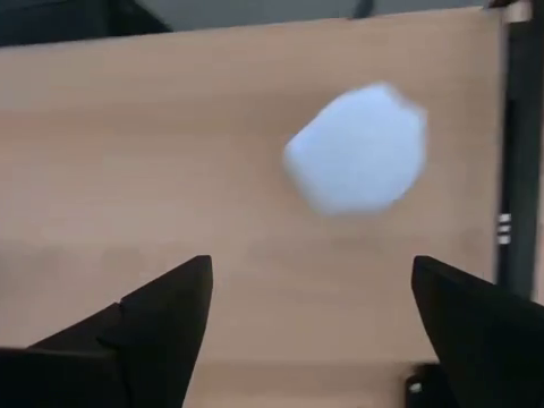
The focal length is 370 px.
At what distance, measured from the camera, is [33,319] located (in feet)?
0.798

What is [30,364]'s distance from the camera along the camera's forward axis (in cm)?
4.0

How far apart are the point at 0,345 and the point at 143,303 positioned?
24.8 cm

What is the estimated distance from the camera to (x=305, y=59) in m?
0.198

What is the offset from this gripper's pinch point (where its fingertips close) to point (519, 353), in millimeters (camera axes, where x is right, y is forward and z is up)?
(31, -45, -7)

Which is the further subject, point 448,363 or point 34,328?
point 34,328

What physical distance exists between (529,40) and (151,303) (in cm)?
18.0

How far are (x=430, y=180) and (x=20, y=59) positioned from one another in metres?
0.245

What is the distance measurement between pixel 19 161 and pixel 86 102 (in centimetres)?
5.8

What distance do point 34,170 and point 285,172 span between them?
0.154 metres

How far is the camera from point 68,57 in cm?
21.3

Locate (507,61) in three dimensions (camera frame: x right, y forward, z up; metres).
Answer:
(0.122, 0.186, 0.074)

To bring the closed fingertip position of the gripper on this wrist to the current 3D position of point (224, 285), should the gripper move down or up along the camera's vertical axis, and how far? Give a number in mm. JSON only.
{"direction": "down", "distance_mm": 30}

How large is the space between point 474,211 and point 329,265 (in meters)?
0.087

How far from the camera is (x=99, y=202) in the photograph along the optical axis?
225mm

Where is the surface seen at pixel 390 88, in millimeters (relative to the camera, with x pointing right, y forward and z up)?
(64, 196, 62)

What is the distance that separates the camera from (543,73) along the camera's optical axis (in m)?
0.153

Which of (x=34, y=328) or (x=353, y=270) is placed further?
(x=34, y=328)

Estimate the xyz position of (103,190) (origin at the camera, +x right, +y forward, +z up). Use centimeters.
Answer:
(-10.1, 22.4, 0.8)

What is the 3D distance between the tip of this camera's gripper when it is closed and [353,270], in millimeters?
113

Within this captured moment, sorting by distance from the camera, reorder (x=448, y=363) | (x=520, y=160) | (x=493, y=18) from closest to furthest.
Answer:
(x=448, y=363) → (x=520, y=160) → (x=493, y=18)

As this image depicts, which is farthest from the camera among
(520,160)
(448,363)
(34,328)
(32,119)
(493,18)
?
(34,328)

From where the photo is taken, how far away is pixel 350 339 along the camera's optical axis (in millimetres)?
224

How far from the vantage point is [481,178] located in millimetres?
197

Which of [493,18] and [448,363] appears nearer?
[448,363]

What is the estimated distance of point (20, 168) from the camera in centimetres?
22.8

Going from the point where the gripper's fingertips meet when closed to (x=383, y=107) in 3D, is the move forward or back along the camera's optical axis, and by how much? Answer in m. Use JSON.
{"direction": "forward", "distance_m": 0.062}
